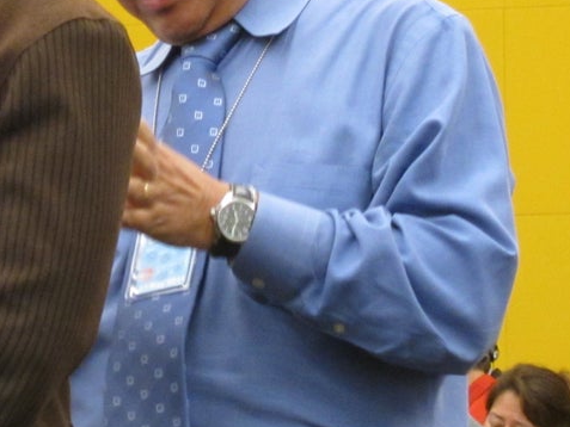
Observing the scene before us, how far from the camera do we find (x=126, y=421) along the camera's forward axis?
3.34m

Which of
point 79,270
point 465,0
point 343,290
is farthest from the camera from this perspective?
point 465,0

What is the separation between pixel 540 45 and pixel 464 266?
10870 mm

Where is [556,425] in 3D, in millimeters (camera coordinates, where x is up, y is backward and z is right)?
(-547, -9780, 700)

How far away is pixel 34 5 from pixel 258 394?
91 cm

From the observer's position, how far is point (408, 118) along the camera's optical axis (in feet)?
11.0

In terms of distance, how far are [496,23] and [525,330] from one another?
1159 mm

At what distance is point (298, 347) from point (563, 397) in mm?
6526

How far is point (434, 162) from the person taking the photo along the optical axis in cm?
329

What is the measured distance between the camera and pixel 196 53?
12.0 ft

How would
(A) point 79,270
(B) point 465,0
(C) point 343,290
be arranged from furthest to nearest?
(B) point 465,0 > (C) point 343,290 > (A) point 79,270

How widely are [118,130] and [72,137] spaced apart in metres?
0.08

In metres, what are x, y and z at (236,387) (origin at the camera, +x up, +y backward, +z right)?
(-0.15, -3.30, -0.04)

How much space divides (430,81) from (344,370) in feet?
0.90

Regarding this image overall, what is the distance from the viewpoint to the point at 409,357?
320 centimetres

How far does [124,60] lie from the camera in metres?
2.49

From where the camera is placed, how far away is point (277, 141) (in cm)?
344

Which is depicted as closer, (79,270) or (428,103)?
(79,270)

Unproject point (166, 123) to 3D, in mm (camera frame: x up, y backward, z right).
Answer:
(87, -3628, -114)

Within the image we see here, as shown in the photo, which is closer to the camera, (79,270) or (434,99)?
(79,270)

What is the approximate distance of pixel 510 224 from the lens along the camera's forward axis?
11.0ft

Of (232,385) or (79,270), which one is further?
(232,385)

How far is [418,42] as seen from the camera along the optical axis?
3.41 m
